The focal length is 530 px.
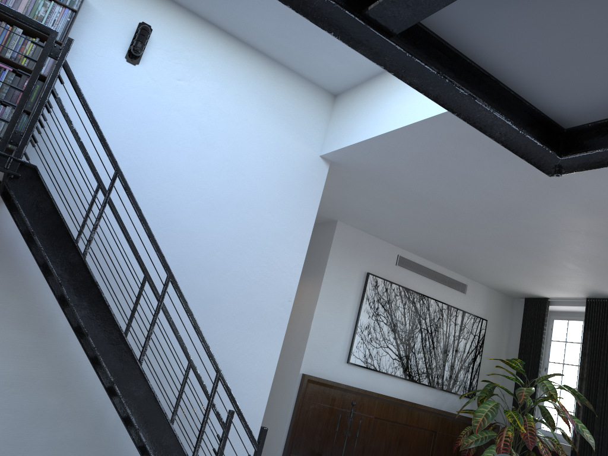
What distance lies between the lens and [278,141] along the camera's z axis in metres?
5.06

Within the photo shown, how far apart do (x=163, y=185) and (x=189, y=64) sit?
1123 millimetres

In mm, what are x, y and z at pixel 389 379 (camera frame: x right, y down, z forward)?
(1221, 2451, 7488)

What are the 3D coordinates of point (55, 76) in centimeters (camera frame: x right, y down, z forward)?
(-151, -79, 319)

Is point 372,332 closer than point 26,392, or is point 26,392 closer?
point 26,392

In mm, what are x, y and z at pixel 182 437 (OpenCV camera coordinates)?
(-985, 1869, 4268)

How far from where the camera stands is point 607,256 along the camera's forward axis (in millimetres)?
5923

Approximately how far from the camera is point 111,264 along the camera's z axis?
13.5 feet

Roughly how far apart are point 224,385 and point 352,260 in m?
4.00

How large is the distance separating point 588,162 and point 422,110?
3005 millimetres

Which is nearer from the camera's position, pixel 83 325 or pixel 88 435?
pixel 83 325

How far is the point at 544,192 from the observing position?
475cm

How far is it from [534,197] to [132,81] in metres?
3.74

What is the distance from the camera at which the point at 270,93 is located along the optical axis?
16.7 ft

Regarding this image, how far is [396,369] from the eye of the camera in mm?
7535

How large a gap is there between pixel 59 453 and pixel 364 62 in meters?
3.99

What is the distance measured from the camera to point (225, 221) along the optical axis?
4676 millimetres

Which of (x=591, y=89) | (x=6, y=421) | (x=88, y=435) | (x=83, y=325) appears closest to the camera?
(x=591, y=89)

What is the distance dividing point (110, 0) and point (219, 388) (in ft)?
11.1

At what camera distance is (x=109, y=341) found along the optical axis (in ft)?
10.7

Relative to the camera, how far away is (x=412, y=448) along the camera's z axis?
7584 millimetres

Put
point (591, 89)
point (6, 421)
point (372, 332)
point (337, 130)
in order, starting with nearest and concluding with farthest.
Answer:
point (591, 89), point (6, 421), point (337, 130), point (372, 332)

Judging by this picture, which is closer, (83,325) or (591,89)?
(591,89)
